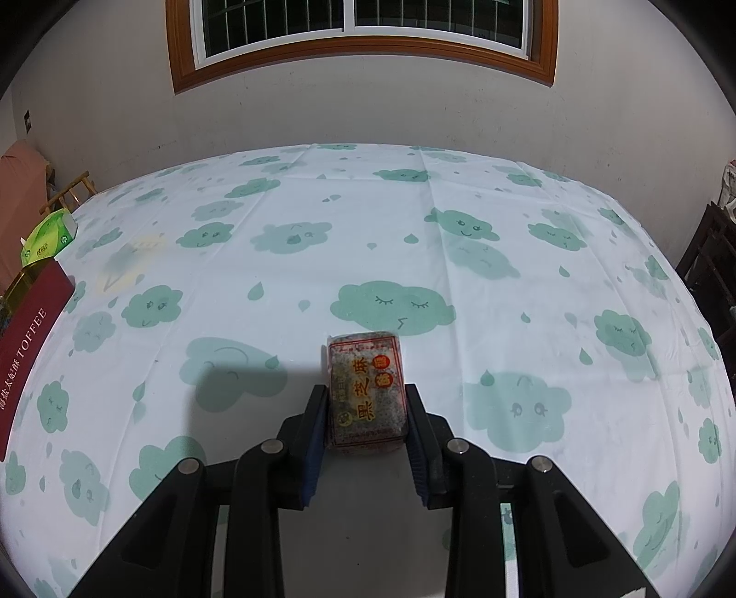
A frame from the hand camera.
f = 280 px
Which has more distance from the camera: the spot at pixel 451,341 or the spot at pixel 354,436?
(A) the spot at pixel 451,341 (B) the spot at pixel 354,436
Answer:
A
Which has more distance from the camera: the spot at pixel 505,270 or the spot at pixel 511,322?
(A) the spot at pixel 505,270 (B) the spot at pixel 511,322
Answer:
A
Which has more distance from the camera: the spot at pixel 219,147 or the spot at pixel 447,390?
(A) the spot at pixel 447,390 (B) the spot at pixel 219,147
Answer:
B
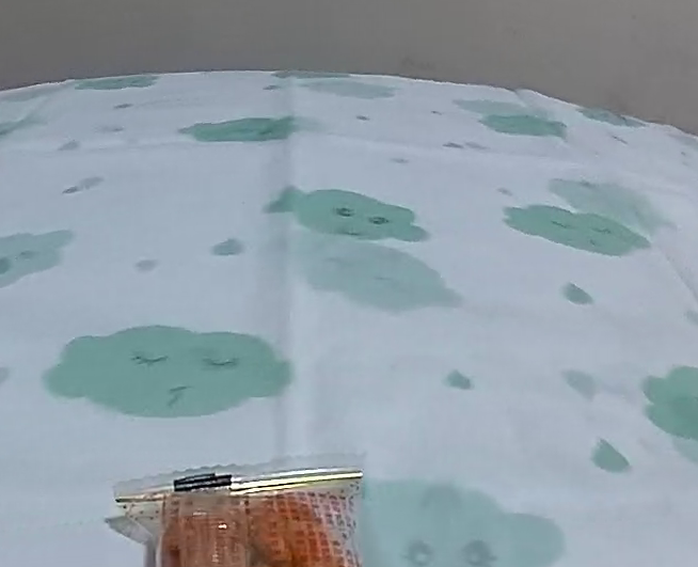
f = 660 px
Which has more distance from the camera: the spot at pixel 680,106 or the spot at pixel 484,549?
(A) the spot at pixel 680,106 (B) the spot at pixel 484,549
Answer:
A
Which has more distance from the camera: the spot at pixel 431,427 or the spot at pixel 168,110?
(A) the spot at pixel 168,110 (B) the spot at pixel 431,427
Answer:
A
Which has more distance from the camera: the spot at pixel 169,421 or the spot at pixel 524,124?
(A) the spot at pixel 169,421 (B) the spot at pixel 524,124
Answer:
B
